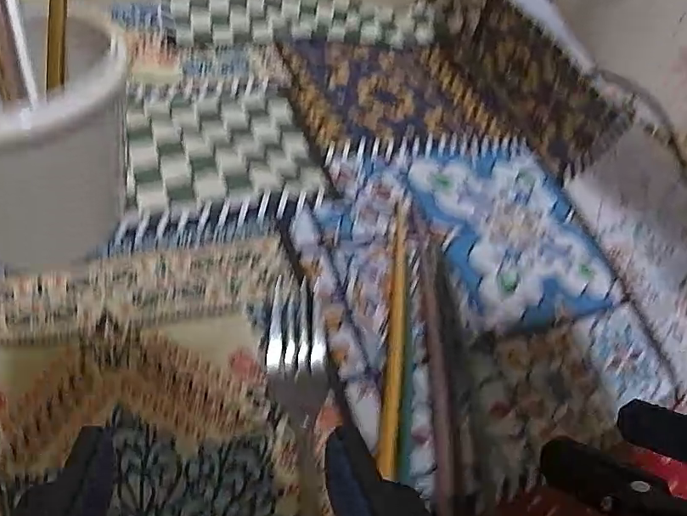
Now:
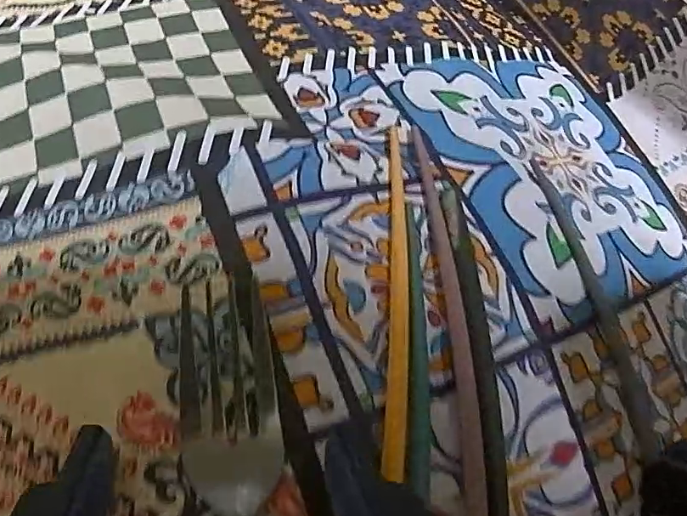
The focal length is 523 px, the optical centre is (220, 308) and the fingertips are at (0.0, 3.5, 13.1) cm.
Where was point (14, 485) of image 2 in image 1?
[163, 397]
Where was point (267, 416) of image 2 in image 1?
[318, 366]
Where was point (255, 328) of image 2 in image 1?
[313, 315]
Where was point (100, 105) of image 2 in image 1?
[210, 168]
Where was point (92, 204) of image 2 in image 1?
[209, 234]
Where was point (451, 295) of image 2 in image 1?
[431, 305]
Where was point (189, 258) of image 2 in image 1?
[272, 271]
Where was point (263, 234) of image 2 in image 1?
[317, 263]
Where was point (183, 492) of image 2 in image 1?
[268, 406]
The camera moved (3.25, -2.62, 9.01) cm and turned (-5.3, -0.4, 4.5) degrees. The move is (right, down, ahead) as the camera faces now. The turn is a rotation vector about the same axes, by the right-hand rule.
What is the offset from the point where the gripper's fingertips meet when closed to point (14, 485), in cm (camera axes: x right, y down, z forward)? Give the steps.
In image 1: (163, 397)
Lens distortion: too large to triangulate
Depth by eye ≈ 11.9 cm
Right of the camera ≈ -5.2 cm
Down from the camera ≈ 4.5 cm
Offset = (right, down, depth) − fingertips = (-5.2, 4.5, 11.9) − (0.0, 3.5, 13.1) = (-5.2, 1.0, -1.2) cm
Would closing now pinch that exact spot? no
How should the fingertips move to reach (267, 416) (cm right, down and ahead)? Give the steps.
In image 1: (318, 366)
Lens distortion: small
Corrected for the turn = (318, 366) rotated by (5.3, 0.4, -4.5) degrees = (324, 310)
Parallax in y = 310 − 416 = -106 px
Pixels from centre = 310 − 308 = 2 px
Depth = (focal length × move down − pixels from centre × move ahead) ÷ parallax = (523 × (-2.62) − 2 × 9.01) ÷ (-106) = (-1370.26 − 18.02) ÷ (-106) = -1388.28 ÷ (-106) = 13.1 cm
Right of the camera = (x − centre x) × depth ÷ focal length = (267 − 220) × 13.1 ÷ 523 = 1.2 cm
Down from the camera = (y − centre y) × depth ÷ focal length = (416 − 308) × 13.1 ÷ 523 = 2.7 cm
Offset = (right, down, depth) − fingertips = (1.2, 2.7, 13.1) − (0.0, 3.5, 13.1) = (1.2, -0.8, 0.0) cm
Would closing now pinch that exact spot? yes
